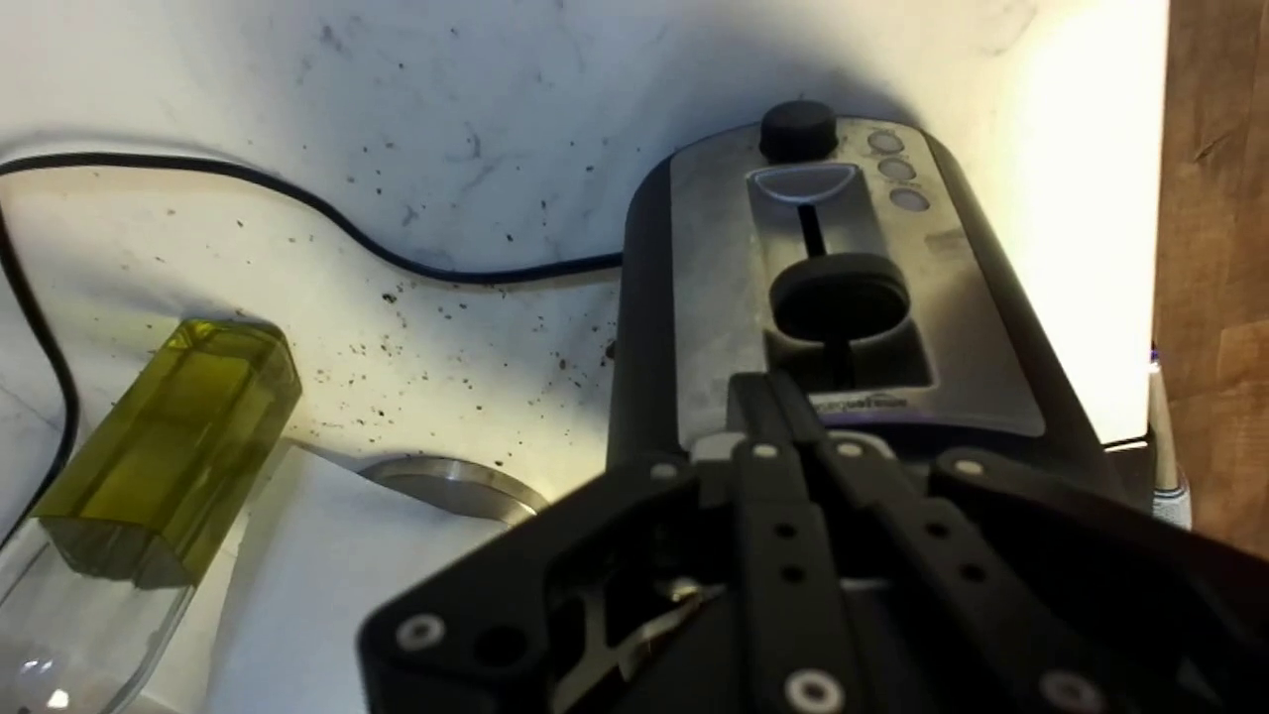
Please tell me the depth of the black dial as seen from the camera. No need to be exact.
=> 27 cm
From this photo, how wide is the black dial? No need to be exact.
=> 3 cm
